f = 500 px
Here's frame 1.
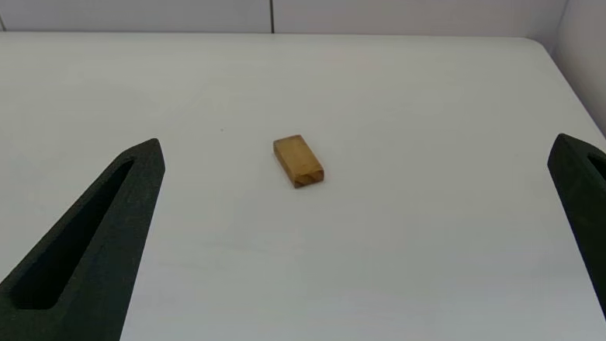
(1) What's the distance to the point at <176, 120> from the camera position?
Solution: It's about 54.4cm away.
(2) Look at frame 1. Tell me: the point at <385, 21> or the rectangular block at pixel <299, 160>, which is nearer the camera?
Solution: The rectangular block at pixel <299, 160> is closer.
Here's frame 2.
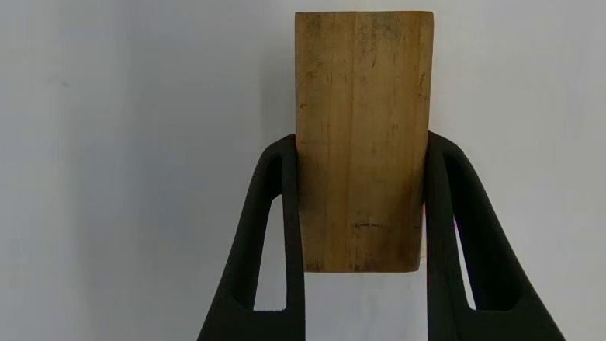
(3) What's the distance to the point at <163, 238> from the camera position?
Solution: Depth: 19.5cm.
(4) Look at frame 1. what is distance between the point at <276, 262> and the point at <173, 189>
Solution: About 12.9cm, straight-line.
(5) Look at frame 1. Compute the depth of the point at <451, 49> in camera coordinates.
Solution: It's 66.3cm away.
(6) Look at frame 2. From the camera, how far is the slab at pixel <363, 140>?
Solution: Looks like 12.1cm.
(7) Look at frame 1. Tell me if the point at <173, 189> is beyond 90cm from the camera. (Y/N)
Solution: N.
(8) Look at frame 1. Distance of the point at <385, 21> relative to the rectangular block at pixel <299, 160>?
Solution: The distance is about 30.9cm.
